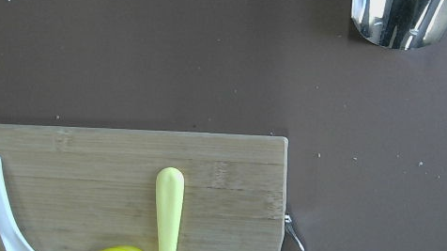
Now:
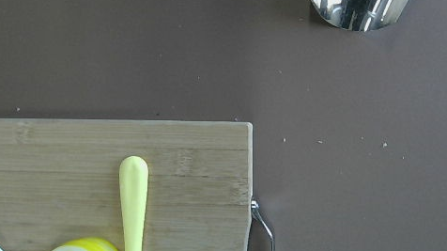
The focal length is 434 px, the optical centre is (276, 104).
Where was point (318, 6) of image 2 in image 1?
[359, 23]
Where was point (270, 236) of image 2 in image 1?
[302, 250]
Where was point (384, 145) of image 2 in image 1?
[420, 163]
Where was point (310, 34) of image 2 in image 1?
[348, 50]
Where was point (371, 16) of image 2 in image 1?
[412, 34]
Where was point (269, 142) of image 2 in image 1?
[303, 157]
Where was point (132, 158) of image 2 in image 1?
[169, 169]
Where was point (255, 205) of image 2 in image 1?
[289, 219]
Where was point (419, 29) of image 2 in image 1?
out of view
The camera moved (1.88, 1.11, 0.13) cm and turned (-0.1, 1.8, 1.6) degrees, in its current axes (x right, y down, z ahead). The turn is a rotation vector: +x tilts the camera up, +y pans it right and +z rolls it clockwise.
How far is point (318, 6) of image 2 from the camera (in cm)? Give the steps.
In image 1: (359, 23)
Lens distortion: small
With the camera's turn undone = (359, 23) rotated by (0.1, -1.8, -1.6) degrees = (343, 21)
Disparity in x = 343 - 318 = 25 px
Pixels from centre = 343 - 276 = 67 px
Depth = (focal length * move right - pixels from centre * move ahead) / disparity = (434 * 1.88 - 67 * 0.13) / 25 = (815.92 - 8.71) / 25 = 807.21 / 25 = 32.3 cm
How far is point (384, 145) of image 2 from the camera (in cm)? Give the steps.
In image 1: (420, 163)
Lens distortion: small
With the camera's turn undone = (420, 163) rotated by (0.1, -1.8, -1.6) degrees = (407, 158)
Disparity in x = 407 - 384 = 23 px
Pixels from centre = 407 - 276 = 131 px
Depth = (focal length * move right - pixels from centre * move ahead) / disparity = (434 * 1.88 - 131 * 0.13) / 23 = (815.92 - 17.03) / 23 = 798.89 / 23 = 34.7 cm
